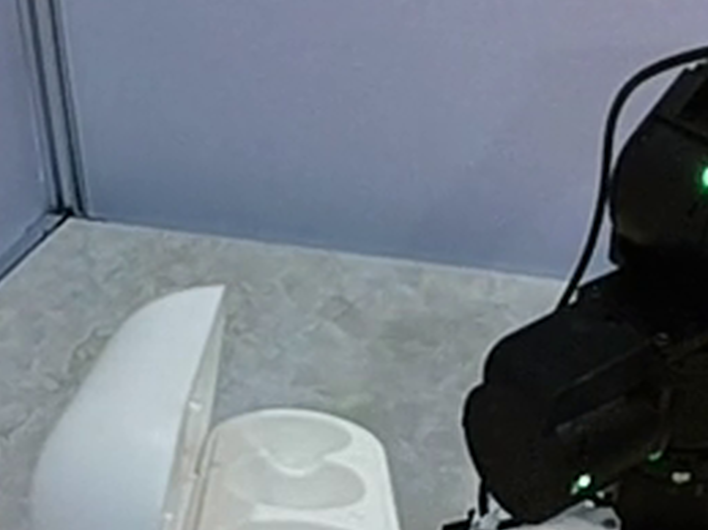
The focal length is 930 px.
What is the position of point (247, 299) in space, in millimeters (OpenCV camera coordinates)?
(-87, 28, 760)

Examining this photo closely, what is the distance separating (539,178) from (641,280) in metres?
0.475

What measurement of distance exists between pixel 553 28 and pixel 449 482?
39.0cm

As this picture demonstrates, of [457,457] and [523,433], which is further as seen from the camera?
[457,457]

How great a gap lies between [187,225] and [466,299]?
0.327 m

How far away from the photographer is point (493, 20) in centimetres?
75.6

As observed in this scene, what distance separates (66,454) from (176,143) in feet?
2.741

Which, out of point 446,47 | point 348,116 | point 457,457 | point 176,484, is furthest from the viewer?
point 348,116

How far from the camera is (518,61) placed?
0.769 meters

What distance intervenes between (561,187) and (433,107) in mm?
134

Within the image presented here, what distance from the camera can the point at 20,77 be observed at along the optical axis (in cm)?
84.7

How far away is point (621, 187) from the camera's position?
341mm

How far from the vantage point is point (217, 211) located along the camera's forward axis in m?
0.918

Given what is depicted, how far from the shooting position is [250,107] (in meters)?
0.854

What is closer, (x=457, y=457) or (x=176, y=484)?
(x=176, y=484)

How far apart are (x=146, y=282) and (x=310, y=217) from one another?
187mm

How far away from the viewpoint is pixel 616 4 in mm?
723

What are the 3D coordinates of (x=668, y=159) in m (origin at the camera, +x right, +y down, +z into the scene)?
(0.116, -0.038, 0.327)

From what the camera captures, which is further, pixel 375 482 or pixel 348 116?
pixel 348 116

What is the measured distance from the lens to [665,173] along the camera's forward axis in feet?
1.071

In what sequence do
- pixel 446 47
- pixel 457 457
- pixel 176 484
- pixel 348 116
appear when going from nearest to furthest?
1. pixel 176 484
2. pixel 457 457
3. pixel 446 47
4. pixel 348 116

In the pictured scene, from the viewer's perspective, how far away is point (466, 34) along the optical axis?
0.769 metres

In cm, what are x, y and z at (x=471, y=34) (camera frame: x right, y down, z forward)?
(10.1, -19.4, 76.7)
